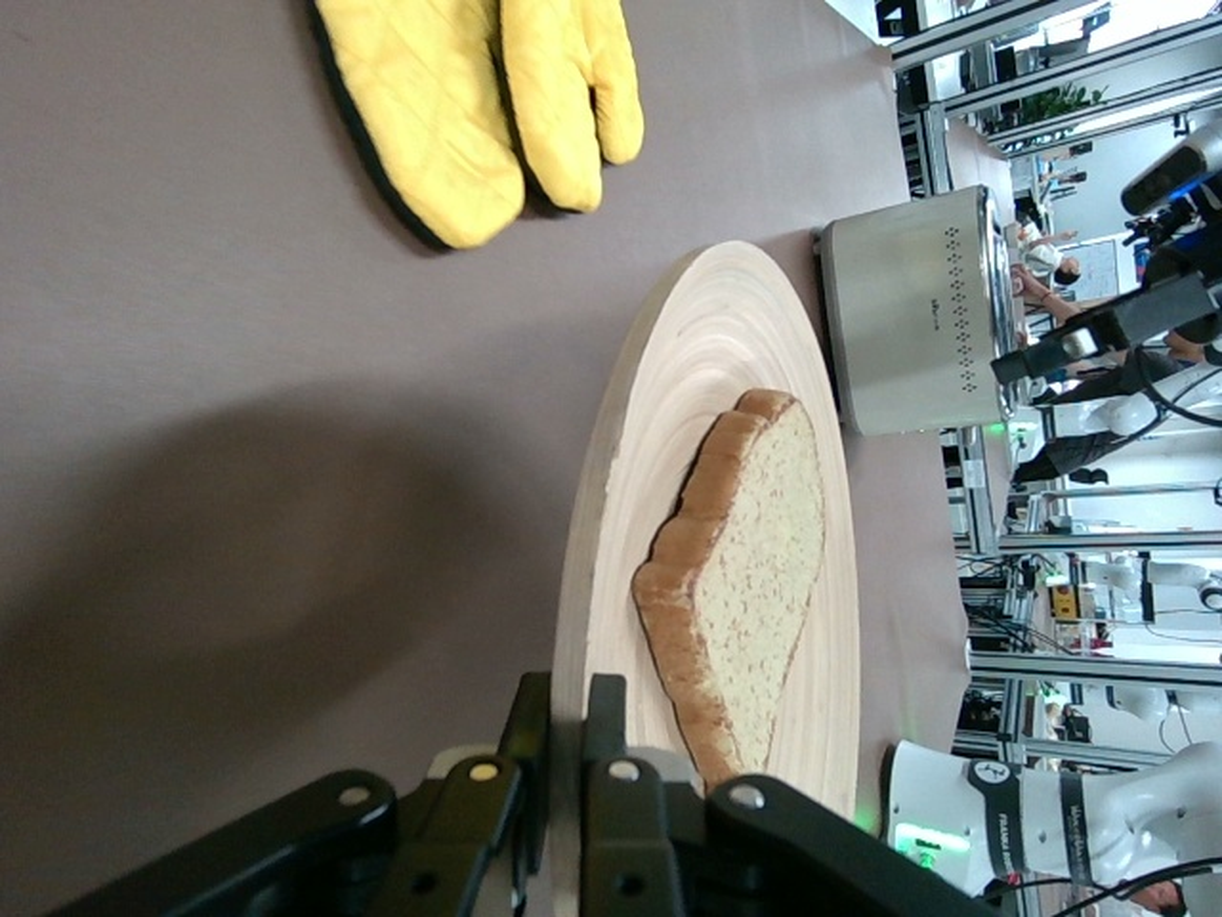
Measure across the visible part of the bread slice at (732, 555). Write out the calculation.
Physical size ≈ 13.3 cm
Edges: (682, 733), (778, 392)
Size in the image = sqrt((778 - 682)^2 + (733 - 392)^2) = 354 px
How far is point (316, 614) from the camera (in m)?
0.273
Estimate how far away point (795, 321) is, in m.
0.314
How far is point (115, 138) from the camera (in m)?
0.227
